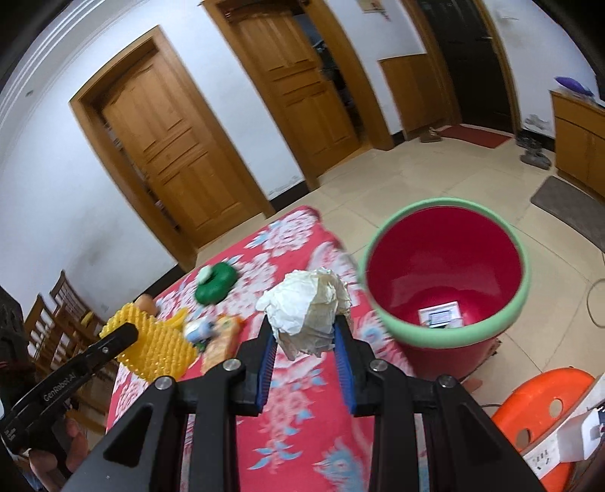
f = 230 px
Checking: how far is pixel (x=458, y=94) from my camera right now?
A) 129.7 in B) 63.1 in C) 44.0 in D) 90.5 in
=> B)
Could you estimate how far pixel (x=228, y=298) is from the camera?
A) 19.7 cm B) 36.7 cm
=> B)
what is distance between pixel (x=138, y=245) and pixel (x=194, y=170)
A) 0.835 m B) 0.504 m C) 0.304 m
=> A)
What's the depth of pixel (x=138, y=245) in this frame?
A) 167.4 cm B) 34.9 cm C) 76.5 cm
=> A)
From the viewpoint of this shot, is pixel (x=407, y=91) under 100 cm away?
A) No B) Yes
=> A)
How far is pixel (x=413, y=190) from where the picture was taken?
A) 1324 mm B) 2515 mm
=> A)
